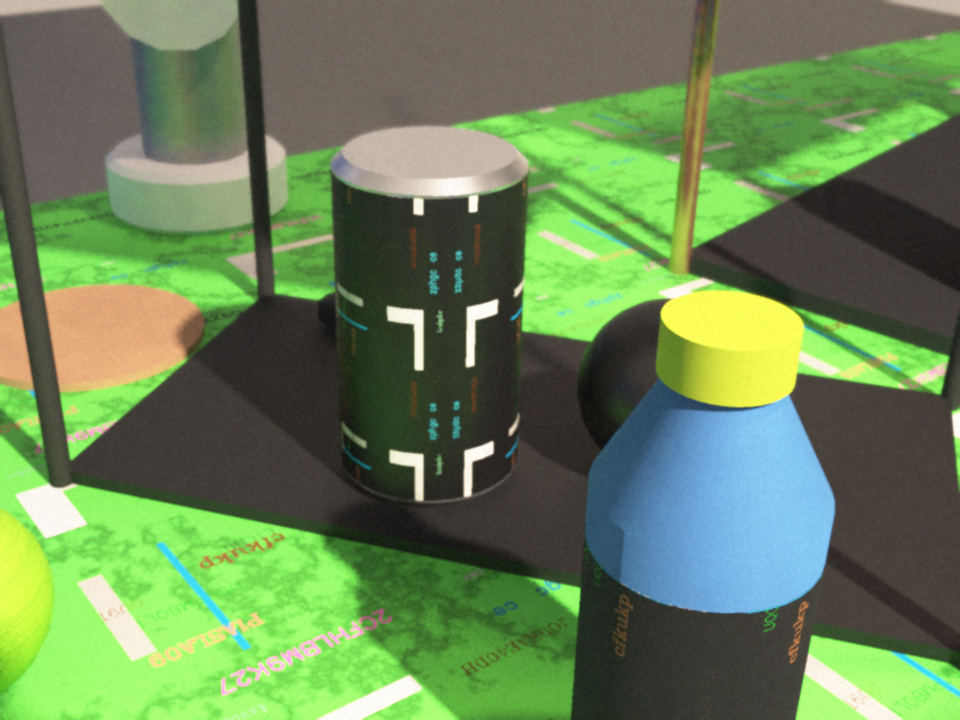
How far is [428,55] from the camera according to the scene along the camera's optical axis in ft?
13.414

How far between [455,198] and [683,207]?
27.2cm

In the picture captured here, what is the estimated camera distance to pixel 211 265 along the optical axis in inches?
24.94

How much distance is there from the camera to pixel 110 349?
53.6 centimetres

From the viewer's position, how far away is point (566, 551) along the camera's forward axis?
1.334 feet

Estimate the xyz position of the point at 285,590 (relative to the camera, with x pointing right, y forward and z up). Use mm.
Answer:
(-64, 393, -76)

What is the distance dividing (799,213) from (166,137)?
0.362 metres

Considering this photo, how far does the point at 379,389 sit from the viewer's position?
1.336 feet

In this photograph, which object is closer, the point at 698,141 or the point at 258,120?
the point at 258,120

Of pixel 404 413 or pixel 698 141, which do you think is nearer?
pixel 404 413

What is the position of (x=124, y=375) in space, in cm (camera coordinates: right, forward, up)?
(-15.2, 51.4, -0.7)

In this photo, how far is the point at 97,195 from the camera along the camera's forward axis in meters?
0.726

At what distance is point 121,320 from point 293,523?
189 millimetres

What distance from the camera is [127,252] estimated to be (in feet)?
2.123

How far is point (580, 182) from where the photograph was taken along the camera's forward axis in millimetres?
766

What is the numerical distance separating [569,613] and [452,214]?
13.3cm

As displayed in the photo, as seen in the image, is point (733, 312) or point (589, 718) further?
point (589, 718)

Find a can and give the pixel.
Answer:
(429, 310)
